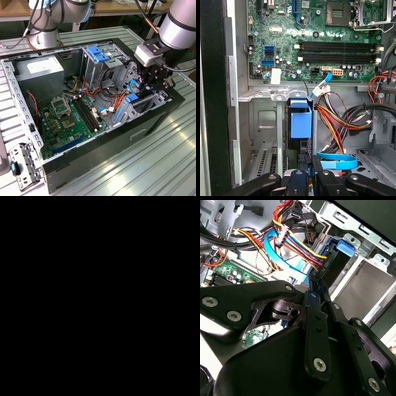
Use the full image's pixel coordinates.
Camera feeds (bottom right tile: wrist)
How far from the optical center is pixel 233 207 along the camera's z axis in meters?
0.228

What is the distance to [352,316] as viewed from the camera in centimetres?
23.7

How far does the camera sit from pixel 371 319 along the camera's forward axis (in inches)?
6.44

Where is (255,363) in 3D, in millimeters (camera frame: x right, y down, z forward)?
(-17, 25, 63)

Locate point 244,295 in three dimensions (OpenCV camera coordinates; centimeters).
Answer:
(-2.8, -0.1, 8.7)

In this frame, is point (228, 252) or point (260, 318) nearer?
point (260, 318)

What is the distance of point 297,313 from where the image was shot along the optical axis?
11.9 cm

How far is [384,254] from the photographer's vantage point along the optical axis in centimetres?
14.7

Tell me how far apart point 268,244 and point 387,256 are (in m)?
0.113

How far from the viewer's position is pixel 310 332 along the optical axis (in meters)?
0.081

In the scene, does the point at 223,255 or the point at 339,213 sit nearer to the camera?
the point at 339,213

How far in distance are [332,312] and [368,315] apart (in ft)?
0.219

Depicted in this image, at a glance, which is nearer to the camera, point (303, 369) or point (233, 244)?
point (303, 369)

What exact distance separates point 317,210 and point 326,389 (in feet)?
0.410

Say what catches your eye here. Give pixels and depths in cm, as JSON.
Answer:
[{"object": "disk", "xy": [332, 265], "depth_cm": 15.8}]

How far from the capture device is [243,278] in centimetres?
31.2

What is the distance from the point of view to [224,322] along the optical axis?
68mm

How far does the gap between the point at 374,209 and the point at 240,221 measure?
0.240 meters
